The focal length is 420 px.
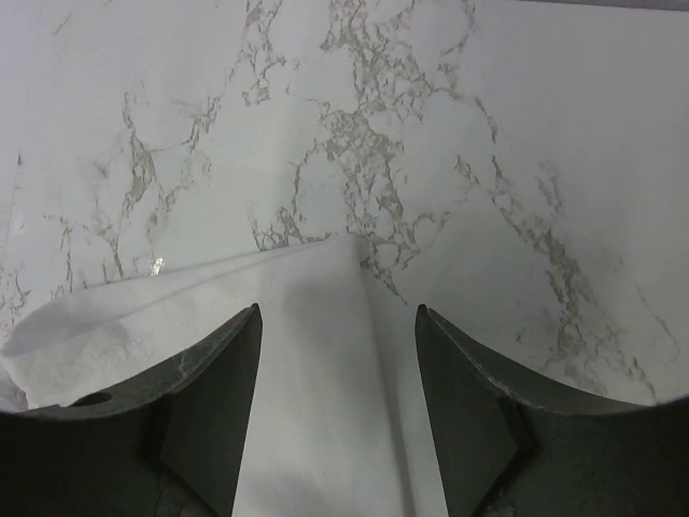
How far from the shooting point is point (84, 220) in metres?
0.193

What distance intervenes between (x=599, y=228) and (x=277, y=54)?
0.135 m

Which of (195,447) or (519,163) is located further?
(519,163)

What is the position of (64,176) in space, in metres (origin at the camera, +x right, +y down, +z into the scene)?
(-0.131, -0.039, 0.196)

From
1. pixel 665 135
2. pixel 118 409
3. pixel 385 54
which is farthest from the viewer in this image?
pixel 385 54

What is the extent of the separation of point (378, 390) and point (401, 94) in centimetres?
11.0

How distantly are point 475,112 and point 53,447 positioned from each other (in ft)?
0.484

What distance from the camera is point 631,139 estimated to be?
0.135 m

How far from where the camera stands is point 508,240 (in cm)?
14.6

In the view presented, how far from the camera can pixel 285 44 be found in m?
0.166

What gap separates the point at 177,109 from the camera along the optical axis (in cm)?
17.9

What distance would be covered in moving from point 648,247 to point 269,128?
0.141 meters

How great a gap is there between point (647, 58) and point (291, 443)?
18.5 cm

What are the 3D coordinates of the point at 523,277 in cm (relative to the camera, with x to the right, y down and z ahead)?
(6.2, 0.6, 14.5)

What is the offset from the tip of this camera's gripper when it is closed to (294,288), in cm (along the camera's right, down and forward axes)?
(-1.7, -0.9, 1.8)

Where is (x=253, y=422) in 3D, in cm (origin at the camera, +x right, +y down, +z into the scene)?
(-3.7, 6.7, 17.2)

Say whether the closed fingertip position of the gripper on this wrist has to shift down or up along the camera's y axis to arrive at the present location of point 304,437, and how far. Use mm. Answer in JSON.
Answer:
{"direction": "down", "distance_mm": 50}

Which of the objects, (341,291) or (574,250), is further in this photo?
(341,291)

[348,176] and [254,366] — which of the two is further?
[348,176]

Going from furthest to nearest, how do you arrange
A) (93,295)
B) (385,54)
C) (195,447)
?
1. (93,295)
2. (385,54)
3. (195,447)

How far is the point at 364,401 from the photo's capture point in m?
0.160

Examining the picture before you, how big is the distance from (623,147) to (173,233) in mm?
172

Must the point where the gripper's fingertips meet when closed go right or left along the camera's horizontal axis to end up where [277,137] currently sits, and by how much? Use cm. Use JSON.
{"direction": "left", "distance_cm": 2.4}

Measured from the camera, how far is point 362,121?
0.158 meters

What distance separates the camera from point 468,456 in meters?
0.090

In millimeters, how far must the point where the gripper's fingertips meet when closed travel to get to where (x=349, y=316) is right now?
13

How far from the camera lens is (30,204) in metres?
0.202
